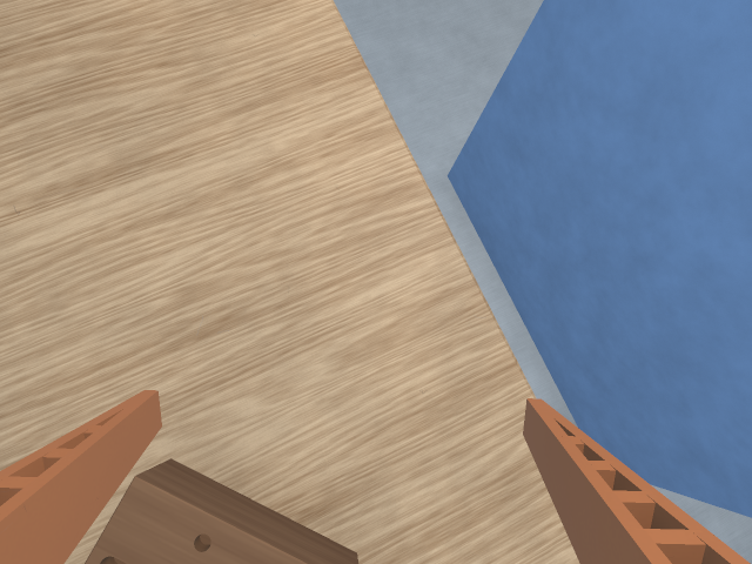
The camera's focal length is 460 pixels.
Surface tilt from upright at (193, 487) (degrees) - 0°
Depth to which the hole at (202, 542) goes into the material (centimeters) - 0.8 cm
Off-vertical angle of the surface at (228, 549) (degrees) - 90°
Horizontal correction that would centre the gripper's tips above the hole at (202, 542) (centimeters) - 7.1 cm
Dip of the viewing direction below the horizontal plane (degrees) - 77°
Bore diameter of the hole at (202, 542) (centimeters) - 0.6 cm
